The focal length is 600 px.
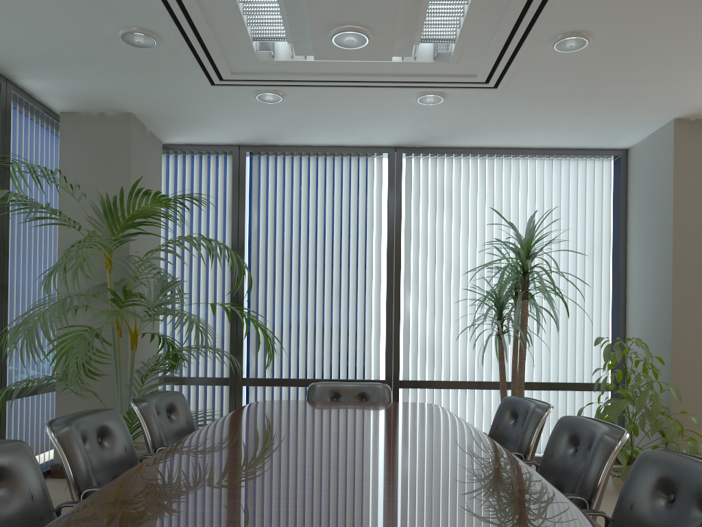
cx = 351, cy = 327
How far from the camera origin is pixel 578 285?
5952 mm

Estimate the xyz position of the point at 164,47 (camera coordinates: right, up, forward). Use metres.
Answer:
(-1.18, 1.79, 3.85)

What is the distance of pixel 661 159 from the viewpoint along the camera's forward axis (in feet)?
17.0

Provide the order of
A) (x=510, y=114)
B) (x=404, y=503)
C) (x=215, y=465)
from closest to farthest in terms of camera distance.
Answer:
(x=404, y=503) < (x=215, y=465) < (x=510, y=114)

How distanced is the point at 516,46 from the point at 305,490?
124 inches

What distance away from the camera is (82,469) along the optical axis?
2.46 metres

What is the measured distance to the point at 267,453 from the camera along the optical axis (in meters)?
2.45

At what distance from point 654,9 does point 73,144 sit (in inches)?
170

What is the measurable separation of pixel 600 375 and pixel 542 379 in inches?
21.8

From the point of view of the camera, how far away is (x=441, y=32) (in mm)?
3698

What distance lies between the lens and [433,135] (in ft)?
18.1

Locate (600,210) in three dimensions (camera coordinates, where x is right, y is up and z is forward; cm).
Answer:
(245, 115, 593)

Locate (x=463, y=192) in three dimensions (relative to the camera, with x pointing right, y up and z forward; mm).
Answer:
(1113, 1335, 5967)

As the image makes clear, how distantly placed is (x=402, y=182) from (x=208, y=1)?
287cm

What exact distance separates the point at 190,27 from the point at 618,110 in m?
3.32

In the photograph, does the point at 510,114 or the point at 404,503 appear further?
the point at 510,114

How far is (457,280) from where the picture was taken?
19.5 feet

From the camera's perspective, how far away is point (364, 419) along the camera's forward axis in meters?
3.44

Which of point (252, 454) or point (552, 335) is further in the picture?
point (552, 335)

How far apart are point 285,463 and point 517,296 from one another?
3577mm

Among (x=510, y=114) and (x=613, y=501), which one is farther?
(x=510, y=114)

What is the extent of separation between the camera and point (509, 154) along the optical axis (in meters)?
5.84

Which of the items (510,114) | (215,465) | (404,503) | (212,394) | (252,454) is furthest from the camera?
(212,394)
